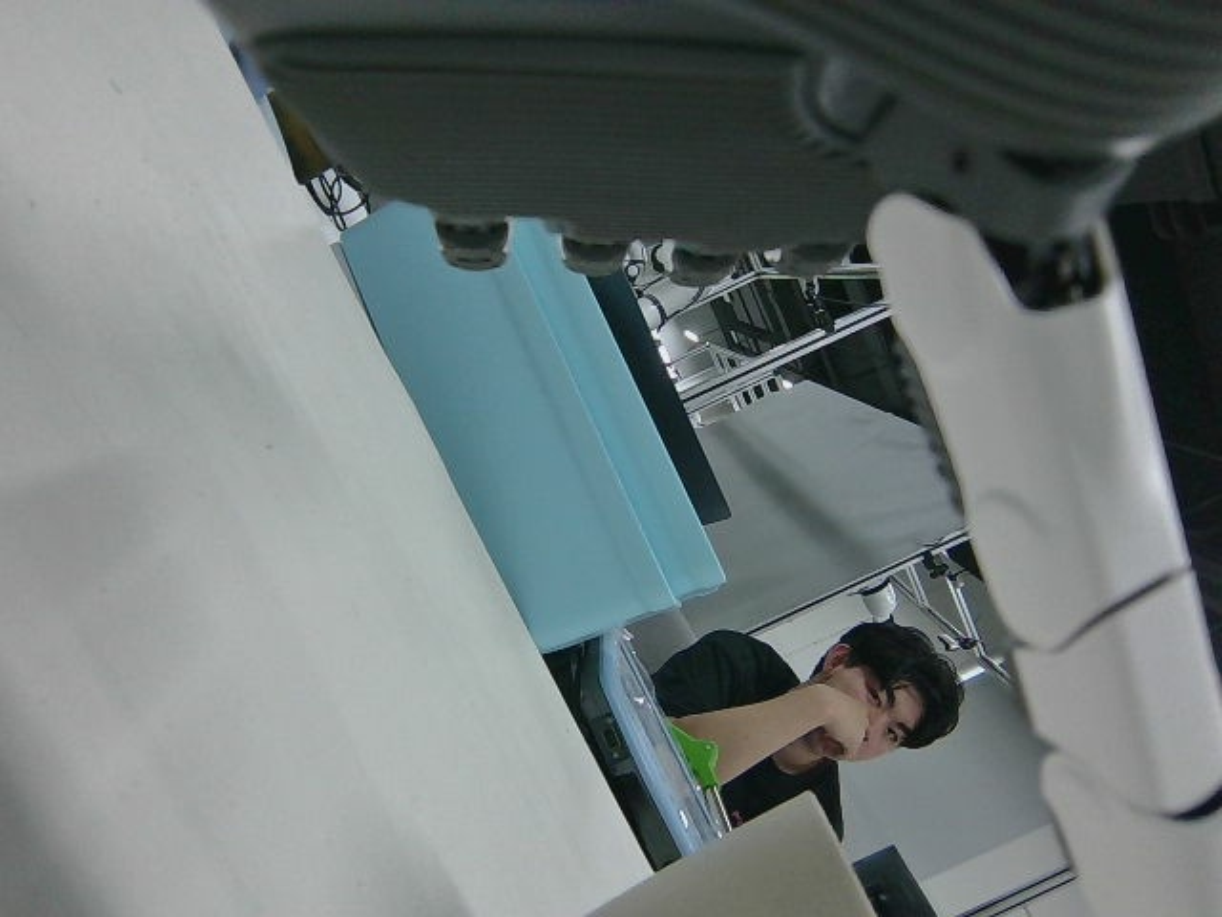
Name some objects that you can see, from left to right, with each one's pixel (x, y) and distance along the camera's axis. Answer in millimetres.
1. light blue box: [518, 379], 516 mm
2. white block: [787, 860], 201 mm

